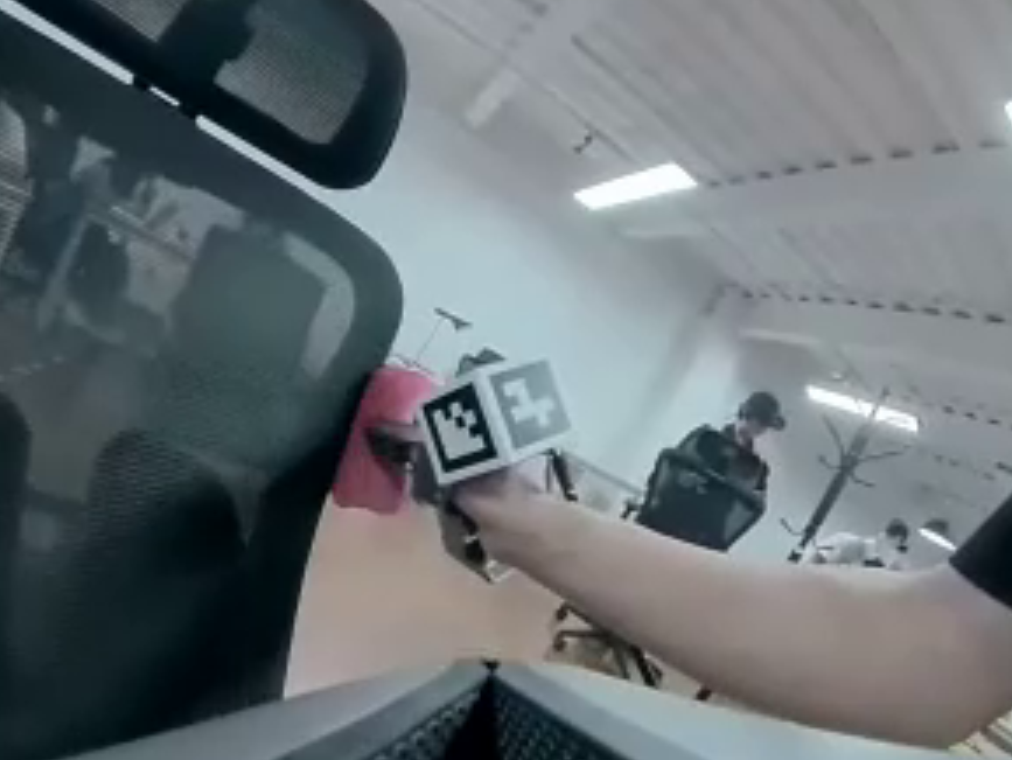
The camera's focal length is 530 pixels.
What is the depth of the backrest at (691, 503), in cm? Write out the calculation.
Actual size ~ 45.3 cm
Edge pixels: (647, 481), (748, 531)
Size in the image = sqrt((748 - 647)**2 + (531 - 481)**2) = 113 px
Distance from the camera = focal length * actual size / size in the image = 530 * 45.3 / 113 = 212.5 cm
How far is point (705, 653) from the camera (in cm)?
27.8
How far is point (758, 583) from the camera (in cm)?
27.9
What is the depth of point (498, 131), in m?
3.720
